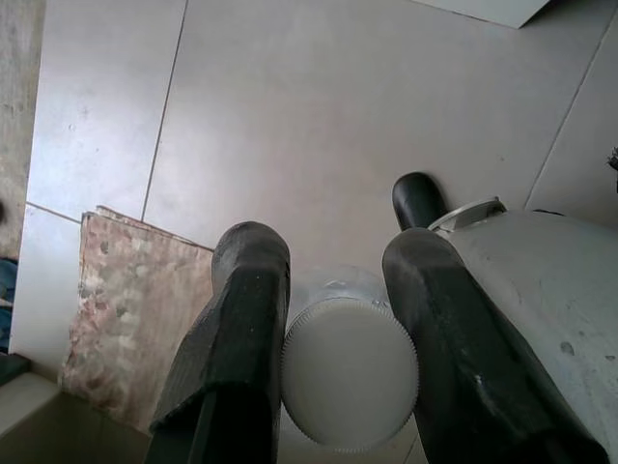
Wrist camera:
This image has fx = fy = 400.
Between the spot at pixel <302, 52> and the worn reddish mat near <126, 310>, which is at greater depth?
The worn reddish mat near <126, 310> lies farther out.
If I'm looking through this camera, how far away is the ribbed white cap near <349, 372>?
Depth: 7.1 cm.
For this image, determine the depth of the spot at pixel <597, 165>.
Looks like 55.8 cm.
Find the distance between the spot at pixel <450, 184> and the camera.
That's 59.9 cm.
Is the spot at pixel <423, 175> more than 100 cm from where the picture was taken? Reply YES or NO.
NO
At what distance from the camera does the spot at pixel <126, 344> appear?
It's roughly 78.3 cm from the lens.
